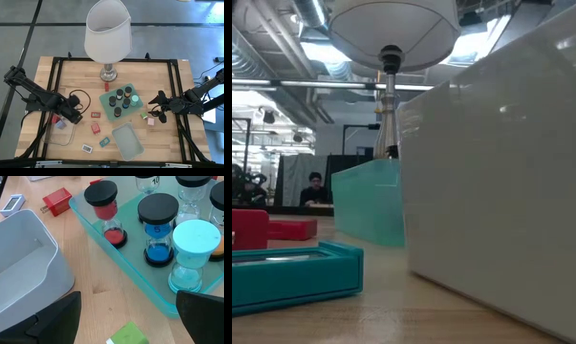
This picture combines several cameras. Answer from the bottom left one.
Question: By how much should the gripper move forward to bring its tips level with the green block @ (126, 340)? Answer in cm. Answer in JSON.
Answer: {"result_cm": 6.5}

